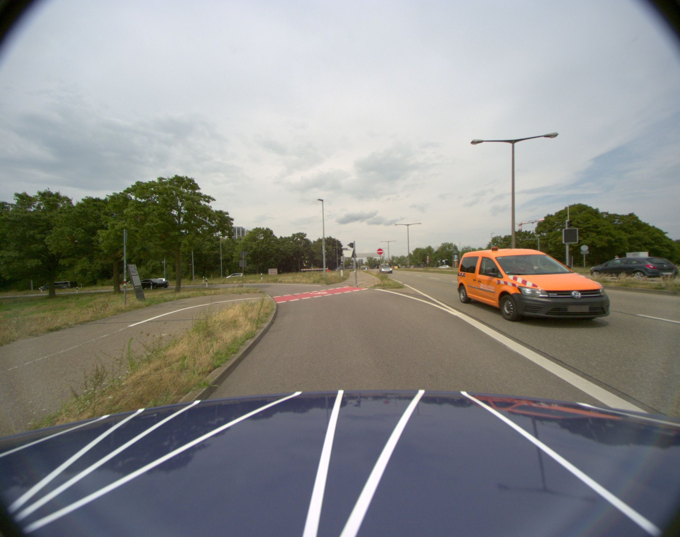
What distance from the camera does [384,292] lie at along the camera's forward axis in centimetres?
1416

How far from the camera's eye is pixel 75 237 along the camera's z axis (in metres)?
22.5

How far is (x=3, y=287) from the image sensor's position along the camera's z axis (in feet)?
172

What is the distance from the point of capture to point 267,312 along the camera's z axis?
8721mm

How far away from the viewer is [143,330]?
6.64m

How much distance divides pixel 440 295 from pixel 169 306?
13275 millimetres

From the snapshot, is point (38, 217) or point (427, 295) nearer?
point (427, 295)

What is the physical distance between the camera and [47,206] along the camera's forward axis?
96.7 ft

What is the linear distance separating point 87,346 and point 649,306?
15033 mm

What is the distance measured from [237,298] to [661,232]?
83999 mm

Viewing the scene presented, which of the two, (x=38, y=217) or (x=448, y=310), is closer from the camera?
(x=448, y=310)

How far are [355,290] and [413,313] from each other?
9.03 meters

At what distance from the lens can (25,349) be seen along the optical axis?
16.8ft

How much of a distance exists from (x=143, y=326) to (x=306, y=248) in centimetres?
5790

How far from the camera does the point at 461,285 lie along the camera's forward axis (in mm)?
8195

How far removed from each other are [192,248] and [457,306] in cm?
2063

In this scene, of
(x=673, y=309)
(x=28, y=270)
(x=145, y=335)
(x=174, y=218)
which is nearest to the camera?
(x=145, y=335)

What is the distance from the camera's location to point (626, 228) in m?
45.4

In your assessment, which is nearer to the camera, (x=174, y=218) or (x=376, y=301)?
(x=376, y=301)

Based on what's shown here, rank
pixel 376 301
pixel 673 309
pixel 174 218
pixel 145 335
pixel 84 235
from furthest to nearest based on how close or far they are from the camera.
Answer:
pixel 84 235 → pixel 174 218 → pixel 376 301 → pixel 673 309 → pixel 145 335

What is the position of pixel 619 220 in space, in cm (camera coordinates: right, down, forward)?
(5310, -968, 4557)

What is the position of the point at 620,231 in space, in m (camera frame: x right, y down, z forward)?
(46.93, -6.67, 40.17)

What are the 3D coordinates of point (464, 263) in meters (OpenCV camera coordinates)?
(4.29, -0.25, 8.32)
